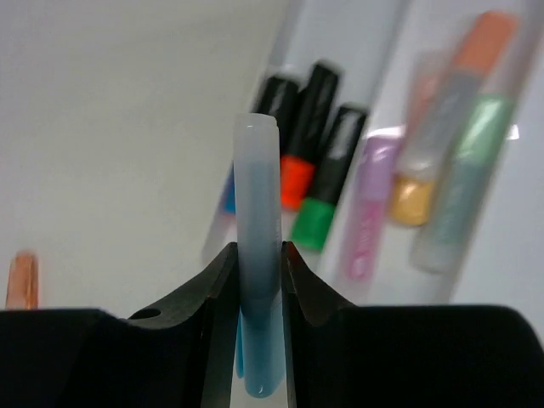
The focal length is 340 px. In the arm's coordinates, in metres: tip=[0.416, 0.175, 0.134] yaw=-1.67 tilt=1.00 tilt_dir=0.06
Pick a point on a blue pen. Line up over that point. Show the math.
Blue pen: pixel (257, 213)
Spot straight below the gripper: (261, 249)
Gap right in the image: about 0.005 m
Gap up in the image: about 0.015 m
Image right, in the arm's axes = (cos(yaw), sin(yaw)) = (cos(-1.67), sin(-1.67)) = (-0.099, -0.995)
Image up, in the arm's axes = (-sin(yaw), cos(yaw)) = (0.995, -0.099)
Move = gap right * image right + gap up * image up = 0.005 * (-0.099, -0.995) + 0.015 * (0.995, -0.099) = (0.014, -0.006) m
Goal = tip + move = (0.416, 0.175) + (0.014, -0.006) = (0.430, 0.169) m
Length of the move = sqrt(0.014^2 + (-0.006)^2) = 0.015 m
Already lined up (within 0.02 m)? 0.015 < 0.02, so yes
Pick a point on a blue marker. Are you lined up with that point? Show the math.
Blue marker: pixel (257, 195)
Spot straight below the gripper: (261, 249)
Gap right in the image: about 0.004 m
Gap up in the image: about 0.021 m
Image right, in the arm's axes = (cos(yaw), sin(yaw)) = (cos(-1.67), sin(-1.67)) = (-0.099, -0.995)
Image up, in the arm's axes = (-sin(yaw), cos(yaw)) = (0.995, -0.099)
Move = gap right * image right + gap up * image up = 0.004 * (-0.099, -0.995) + 0.021 * (0.995, -0.099) = (0.020, -0.006) m
Goal = tip + move = (0.416, 0.175) + (0.020, -0.006) = (0.436, 0.169) m
Length of the move = sqrt(0.020^2 + (-0.006)^2) = 0.021 m
Lined up (within 0.02 m)? 0.021 >= 0.02, so no
